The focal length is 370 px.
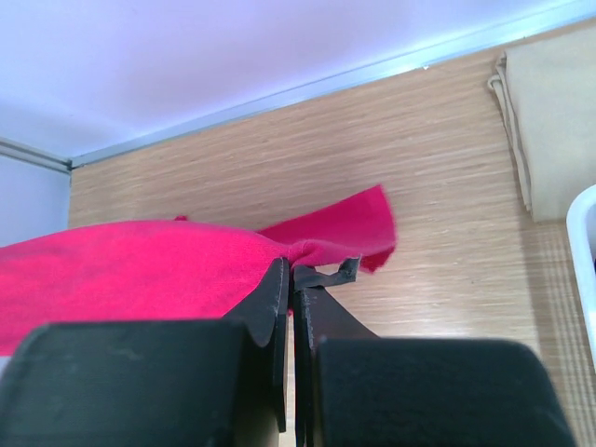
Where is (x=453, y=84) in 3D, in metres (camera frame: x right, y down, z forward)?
(0.210, -0.189, 0.492)

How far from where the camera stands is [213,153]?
2.137 ft

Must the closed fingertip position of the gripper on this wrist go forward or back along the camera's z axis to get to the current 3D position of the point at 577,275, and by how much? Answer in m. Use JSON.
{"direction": "forward", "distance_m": 0.164}

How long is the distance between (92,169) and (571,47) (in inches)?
33.76

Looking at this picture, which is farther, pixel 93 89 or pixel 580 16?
pixel 93 89

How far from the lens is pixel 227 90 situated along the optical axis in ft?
2.02

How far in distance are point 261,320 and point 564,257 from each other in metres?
0.45

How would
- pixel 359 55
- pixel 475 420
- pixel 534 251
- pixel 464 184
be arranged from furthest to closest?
pixel 359 55 → pixel 464 184 → pixel 534 251 → pixel 475 420

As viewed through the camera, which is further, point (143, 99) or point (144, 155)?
point (144, 155)

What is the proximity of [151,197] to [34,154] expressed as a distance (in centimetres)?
32.9

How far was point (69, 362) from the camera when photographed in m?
0.03

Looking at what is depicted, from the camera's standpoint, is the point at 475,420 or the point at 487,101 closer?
the point at 475,420

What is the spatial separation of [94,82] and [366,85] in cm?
42.6

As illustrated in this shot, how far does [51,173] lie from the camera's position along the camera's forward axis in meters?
0.84

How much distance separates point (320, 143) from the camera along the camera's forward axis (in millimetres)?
563

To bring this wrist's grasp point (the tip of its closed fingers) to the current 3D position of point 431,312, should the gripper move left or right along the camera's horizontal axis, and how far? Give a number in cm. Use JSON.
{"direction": "right", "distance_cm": 16.9}

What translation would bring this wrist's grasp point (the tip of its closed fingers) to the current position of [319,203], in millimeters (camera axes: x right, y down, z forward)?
(33, -47, 399)

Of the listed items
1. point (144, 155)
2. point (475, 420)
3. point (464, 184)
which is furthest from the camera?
point (144, 155)

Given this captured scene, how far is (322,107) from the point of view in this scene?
0.57 m

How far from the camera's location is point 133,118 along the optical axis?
688 millimetres

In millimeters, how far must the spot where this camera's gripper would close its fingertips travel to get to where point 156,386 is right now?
120

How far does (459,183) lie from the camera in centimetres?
46.8

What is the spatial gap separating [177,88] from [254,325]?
23.78 inches

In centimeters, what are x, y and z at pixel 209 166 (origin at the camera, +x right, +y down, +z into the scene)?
(-16.1, -10.1, 65.0)

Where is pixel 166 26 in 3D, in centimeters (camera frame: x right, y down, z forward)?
(-17.1, -25.2, 46.4)

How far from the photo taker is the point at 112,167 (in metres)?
0.77

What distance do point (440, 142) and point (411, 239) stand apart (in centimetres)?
13.7
